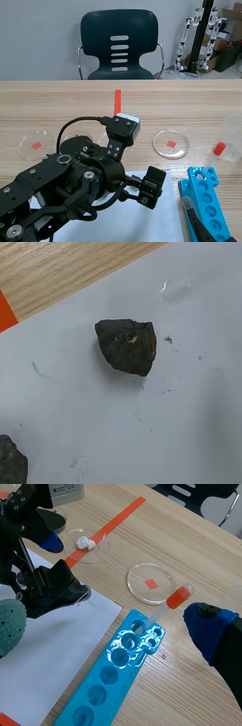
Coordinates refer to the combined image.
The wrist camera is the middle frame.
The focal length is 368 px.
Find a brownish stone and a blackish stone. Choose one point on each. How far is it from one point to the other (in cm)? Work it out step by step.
Brownish stone: at (1, 475), depth ≈ 13.2 cm
Blackish stone: at (127, 345), depth ≈ 14.4 cm
Difference in the image plane ≈ 6.6 cm
Depth difference = 14.4 - 13.2 = 1.2 cm
Total distance = sqrt(difference in the image plane^2 + depth difference^2) = sqrt(6.6^2 + 1.2^2) = 6.7 cm
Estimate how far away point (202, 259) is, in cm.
17.0
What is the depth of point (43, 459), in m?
0.151
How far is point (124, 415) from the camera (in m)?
0.157
